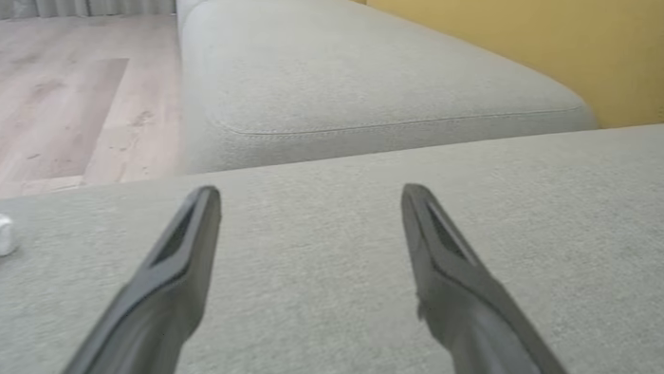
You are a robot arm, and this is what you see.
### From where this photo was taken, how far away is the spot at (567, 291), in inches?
Looks like 8.7 inches.

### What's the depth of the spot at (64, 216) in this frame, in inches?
Looks like 10.9 inches.

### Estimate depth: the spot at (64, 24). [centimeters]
Looks like 280.6 centimeters.

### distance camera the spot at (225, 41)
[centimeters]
Maybe 82.7 centimeters.

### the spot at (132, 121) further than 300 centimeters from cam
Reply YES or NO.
NO

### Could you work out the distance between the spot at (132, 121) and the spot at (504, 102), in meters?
They're about 1.159 meters apart.

